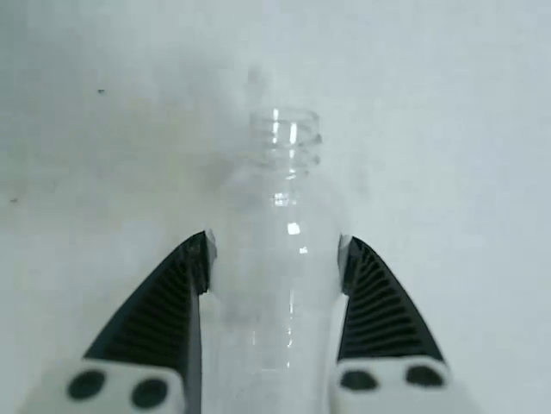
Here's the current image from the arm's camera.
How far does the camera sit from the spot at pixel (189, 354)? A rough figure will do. 0.09 m
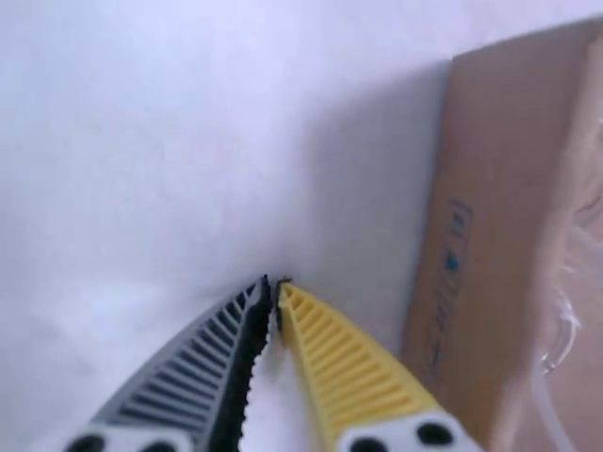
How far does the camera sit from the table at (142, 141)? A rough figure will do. 0.13 m
